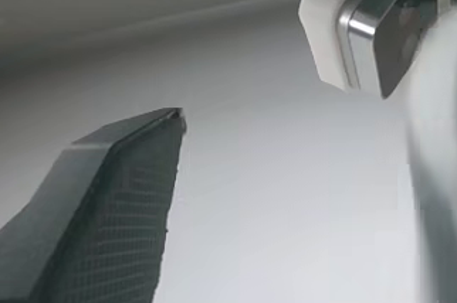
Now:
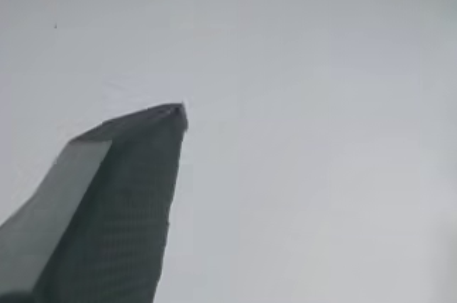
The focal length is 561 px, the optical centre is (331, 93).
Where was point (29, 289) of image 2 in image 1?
on the gripper
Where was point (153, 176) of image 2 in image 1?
on the gripper
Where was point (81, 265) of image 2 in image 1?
on the gripper
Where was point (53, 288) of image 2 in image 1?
on the gripper
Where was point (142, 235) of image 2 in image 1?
on the gripper
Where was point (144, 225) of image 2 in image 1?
on the gripper
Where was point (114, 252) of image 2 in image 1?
on the gripper
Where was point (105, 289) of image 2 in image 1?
on the gripper
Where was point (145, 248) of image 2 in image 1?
on the gripper
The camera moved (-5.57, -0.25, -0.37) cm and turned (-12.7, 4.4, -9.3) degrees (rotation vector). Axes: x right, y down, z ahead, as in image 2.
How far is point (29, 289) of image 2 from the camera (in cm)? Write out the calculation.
Same point in image 1: it moves with the camera, so can't triangulate
Depth ≈ 5.6 cm
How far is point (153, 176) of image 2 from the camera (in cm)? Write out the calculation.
Same point in image 1: it moves with the camera, so can't triangulate
Depth ≈ 8.3 cm
